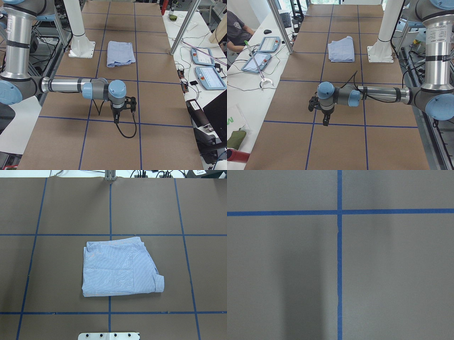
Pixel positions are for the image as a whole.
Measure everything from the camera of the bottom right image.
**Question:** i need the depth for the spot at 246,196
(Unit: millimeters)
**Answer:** 364mm

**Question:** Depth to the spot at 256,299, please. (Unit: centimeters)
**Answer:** 36.3cm

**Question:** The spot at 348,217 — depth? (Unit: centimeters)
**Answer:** 35.9cm

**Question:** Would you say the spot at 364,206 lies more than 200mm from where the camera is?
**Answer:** Yes

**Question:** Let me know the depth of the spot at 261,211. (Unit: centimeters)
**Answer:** 36.3cm

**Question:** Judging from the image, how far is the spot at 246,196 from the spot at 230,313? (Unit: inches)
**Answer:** 10.4in

